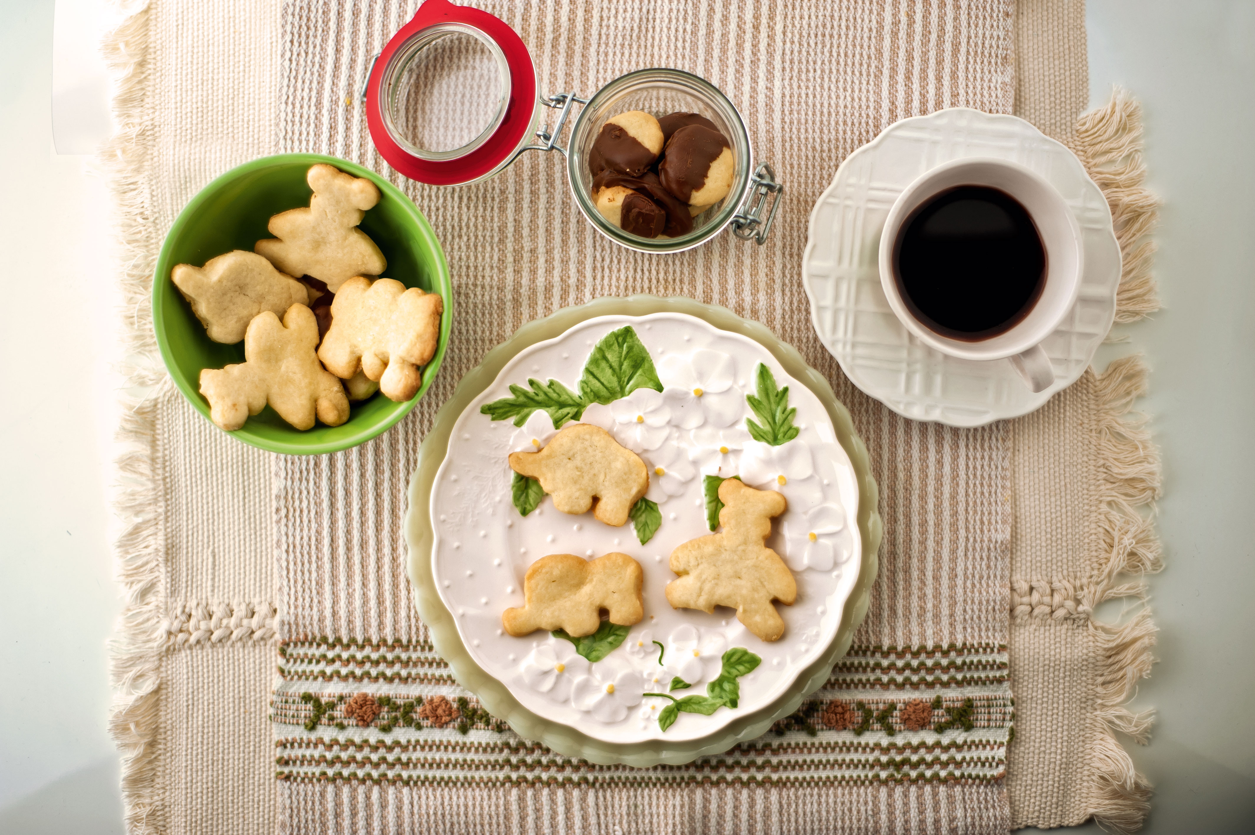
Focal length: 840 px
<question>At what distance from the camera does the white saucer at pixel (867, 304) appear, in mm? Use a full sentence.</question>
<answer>The distance from the camera to the white saucer at pixel (867, 304) is 421 mm.</answer>
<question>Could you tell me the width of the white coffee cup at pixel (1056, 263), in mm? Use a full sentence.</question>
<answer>The width of the white coffee cup at pixel (1056, 263) is 93 mm.</answer>
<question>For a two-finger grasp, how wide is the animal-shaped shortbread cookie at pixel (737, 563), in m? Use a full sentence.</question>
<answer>The animal-shaped shortbread cookie at pixel (737, 563) is approximately 0.064 m in width.</answer>
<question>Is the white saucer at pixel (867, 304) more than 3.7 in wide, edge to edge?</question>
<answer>Yes</answer>
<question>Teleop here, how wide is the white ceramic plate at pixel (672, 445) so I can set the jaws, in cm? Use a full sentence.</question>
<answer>The white ceramic plate at pixel (672, 445) is roughly 20.4 cm across.</answer>
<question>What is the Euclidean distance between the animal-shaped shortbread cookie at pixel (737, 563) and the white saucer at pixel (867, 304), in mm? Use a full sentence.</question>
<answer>Measured point to point, the animal-shaped shortbread cookie at pixel (737, 563) and the white saucer at pixel (867, 304) are 145 mm apart.</answer>
